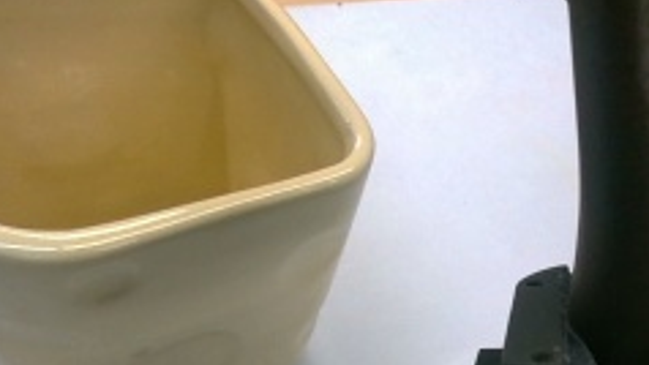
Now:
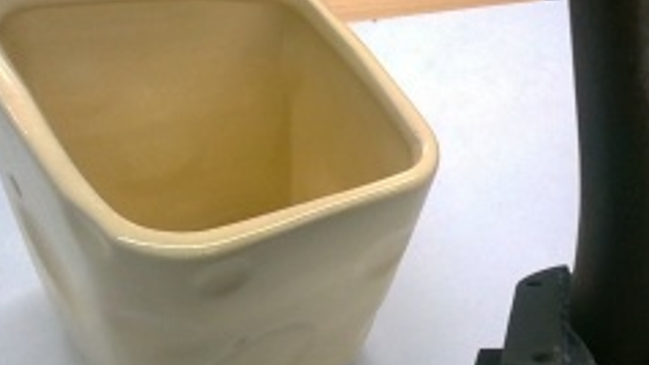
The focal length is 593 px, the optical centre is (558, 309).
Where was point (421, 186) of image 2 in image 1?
[354, 181]
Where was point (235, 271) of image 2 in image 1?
[121, 274]
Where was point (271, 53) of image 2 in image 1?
[197, 30]
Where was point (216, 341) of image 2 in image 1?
[111, 352]
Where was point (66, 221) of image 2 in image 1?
out of view
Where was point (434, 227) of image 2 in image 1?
[393, 224]
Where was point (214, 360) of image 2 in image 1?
out of view
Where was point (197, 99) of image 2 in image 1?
[113, 79]
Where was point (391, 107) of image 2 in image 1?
[323, 94]
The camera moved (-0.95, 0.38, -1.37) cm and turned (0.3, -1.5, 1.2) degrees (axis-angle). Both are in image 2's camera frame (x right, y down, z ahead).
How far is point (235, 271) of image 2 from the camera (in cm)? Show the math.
Match in image 1: (121, 274)
Lens distortion: small
Corrected for the turn = (121, 274) rotated by (-0.3, 1.5, -1.2) degrees = (144, 287)
Shift in x = 144 - 235 = -91 px
Pixels from centre = 144 - 558 = -414 px
Depth = (focal length × move right - pixels from centre × move ahead) / shift = (593 × (-0.95) - (-414) × (-1.37)) / (-91) = (-563.35 - 567.18) / (-91) = -1130.53 / (-91) = 12.4 cm
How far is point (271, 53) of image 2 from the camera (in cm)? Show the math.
Match in image 1: (197, 30)
Lens distortion: small
Corrected for the turn = (197, 30) rotated by (-0.3, 1.5, -1.2) degrees = (213, 45)
Shift in x = 213 - 271 = -58 px
Pixels from centre = 213 - 558 = -345 px
Depth = (focal length × move right - pixels from centre × move ahead) / shift = (593 × (-0.95) - (-345) × (-1.37)) / (-58) = (-563.35 - 472.65) / (-58) = -1036 / (-58) = 17.9 cm
